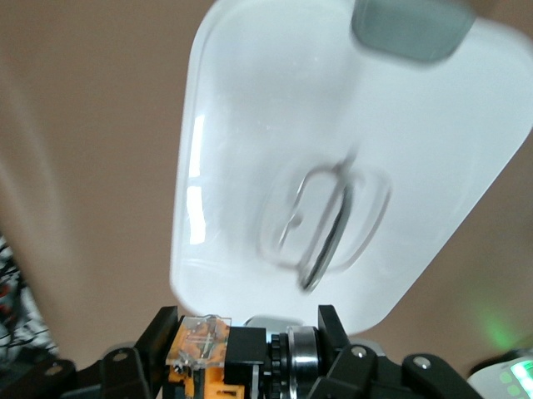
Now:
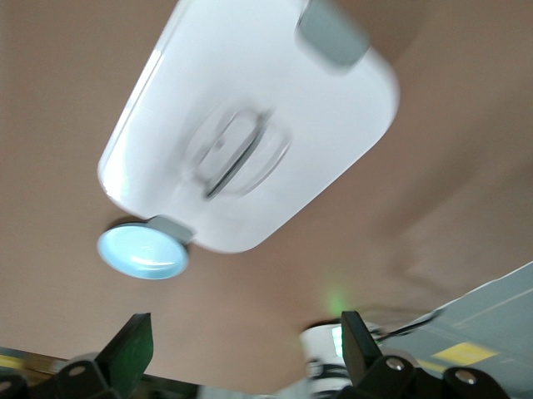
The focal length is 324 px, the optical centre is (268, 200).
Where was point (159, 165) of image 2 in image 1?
[235, 265]
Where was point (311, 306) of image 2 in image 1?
[468, 344]
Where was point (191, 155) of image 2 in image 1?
[268, 243]
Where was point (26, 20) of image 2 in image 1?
[70, 156]
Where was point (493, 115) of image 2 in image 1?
out of view
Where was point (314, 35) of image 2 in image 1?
[381, 31]
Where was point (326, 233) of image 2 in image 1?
[461, 258]
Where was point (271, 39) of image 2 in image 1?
[320, 65]
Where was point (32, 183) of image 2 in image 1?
[128, 300]
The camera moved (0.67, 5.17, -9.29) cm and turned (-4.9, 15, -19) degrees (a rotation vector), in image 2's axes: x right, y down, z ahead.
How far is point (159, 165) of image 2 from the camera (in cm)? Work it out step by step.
In image 1: (235, 265)
Lens distortion: small
Corrected for the turn = (235, 265) rotated by (4.9, -15, 19) degrees = (131, 211)
Shift in y = 211 − 165 = 46 px
Pixels from centre = 211 − 200 = 11 px
Depth = (focal length × move down − pixels from centre × move ahead) / shift = (324 × 5.17 − 11 × (-9.29)) / 46 = (1675.08 − (-102.19)) / 46 = 1777.27 / 46 = 38.6 cm
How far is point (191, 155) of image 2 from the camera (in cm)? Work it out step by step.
In image 1: (268, 243)
Lens distortion: small
Corrected for the turn = (268, 243) rotated by (4.9, -15, 19) degrees = (173, 200)
Shift in y = 200 − 155 = 45 px
Pixels from centre = 200 − 200 = 0 px
Depth = (focal length × move down − pixels from centre × move ahead) / shift = (324 × 5.17 − 0 × (-9.29)) / 45 = (1675.08 − 0) / 45 = 1675.08 / 45 = 37.2 cm
